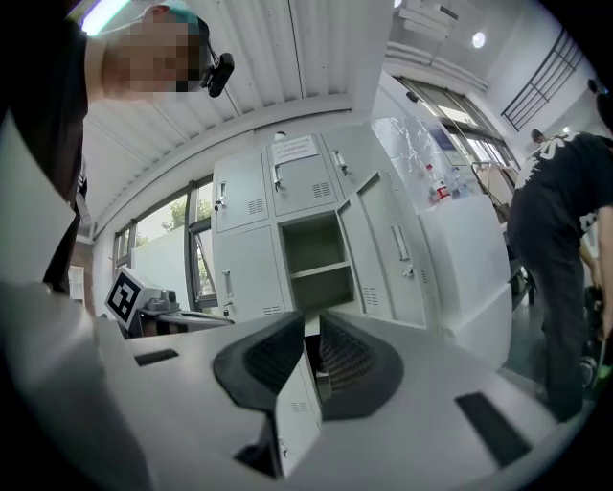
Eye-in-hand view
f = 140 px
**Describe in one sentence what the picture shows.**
A fisheye view past a gripper's dark jaws shows a bank of light grey metal lockers in a bright room, with people at the left and right sides.

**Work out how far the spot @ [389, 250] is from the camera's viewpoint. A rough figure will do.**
0.37 m.

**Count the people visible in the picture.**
There are two people visible.

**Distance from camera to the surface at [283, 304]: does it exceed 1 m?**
No.

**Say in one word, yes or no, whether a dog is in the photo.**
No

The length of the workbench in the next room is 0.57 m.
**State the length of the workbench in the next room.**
The workbench in the next room is 0.57 m long.

